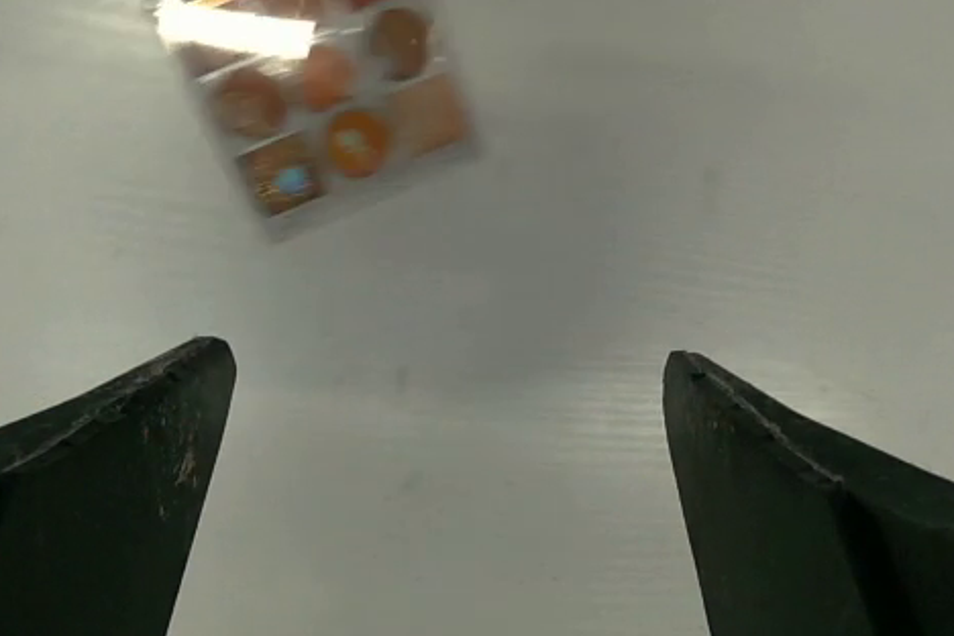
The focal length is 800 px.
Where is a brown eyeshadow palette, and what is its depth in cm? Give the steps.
Pixel: (308, 47)
Edge pixels: (208, 119), (437, 21)
Size in the image = √((437 - 208)² + (119 - 21)²) = 249 px
Actual size ≈ 6.8 cm
Distance = focal length · actual size / size in the image = 800 · 6.8 / 249 = 21.8 cm
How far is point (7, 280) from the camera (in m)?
0.225
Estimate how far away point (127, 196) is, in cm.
22.2
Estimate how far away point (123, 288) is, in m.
0.230
